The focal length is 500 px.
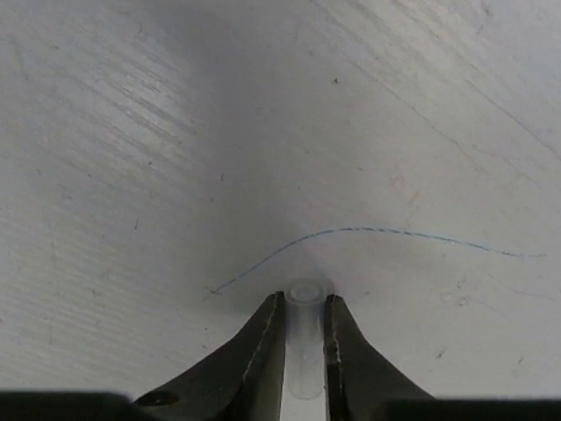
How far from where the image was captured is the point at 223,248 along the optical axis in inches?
5.45

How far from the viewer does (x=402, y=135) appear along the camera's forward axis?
12.5 centimetres

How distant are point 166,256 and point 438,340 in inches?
3.55

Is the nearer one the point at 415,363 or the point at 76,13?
the point at 76,13

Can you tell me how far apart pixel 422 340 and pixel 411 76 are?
0.085 meters

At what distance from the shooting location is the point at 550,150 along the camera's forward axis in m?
0.128

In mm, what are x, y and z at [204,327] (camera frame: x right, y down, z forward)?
(-23, 35, 151)

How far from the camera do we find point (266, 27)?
11.3 centimetres

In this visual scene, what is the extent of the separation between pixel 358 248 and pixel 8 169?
91mm

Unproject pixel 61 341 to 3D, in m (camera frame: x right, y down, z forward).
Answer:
(-0.065, 0.039, 0.151)

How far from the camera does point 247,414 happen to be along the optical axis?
0.071 m

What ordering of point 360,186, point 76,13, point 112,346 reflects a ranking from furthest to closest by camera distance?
1. point 112,346
2. point 360,186
3. point 76,13

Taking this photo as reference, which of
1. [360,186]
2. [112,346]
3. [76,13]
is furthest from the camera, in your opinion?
[112,346]

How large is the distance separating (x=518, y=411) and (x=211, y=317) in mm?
125

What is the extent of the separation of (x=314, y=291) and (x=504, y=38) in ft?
0.273

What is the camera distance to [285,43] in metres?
0.115

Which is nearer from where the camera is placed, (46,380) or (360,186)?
(360,186)

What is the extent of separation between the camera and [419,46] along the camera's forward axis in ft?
0.379

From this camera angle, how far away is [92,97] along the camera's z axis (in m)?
0.119

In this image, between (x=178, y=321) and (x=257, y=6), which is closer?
(x=257, y=6)

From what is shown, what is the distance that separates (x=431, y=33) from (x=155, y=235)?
85 millimetres

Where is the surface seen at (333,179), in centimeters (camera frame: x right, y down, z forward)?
(1.4, -0.8, 13.0)

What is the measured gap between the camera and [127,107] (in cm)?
12.0
